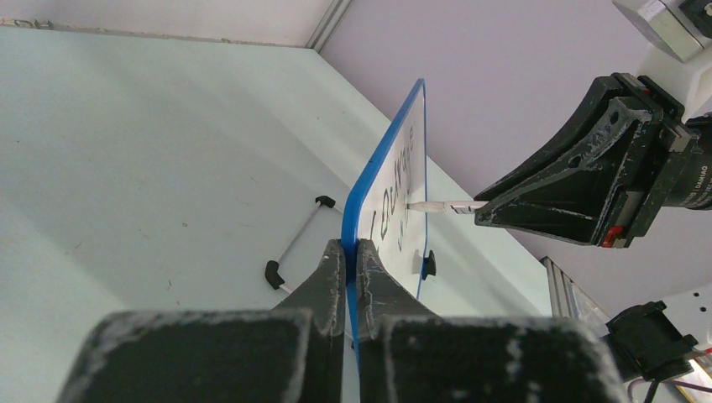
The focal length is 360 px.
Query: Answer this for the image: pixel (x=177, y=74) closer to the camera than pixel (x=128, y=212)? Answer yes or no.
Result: No.
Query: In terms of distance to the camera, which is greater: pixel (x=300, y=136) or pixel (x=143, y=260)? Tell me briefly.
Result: Pixel (x=300, y=136) is farther.
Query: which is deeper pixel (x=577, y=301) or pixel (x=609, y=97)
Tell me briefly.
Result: Pixel (x=577, y=301) sits farther back.
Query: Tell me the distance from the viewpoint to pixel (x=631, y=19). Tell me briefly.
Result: Depth: 19.5 centimetres.
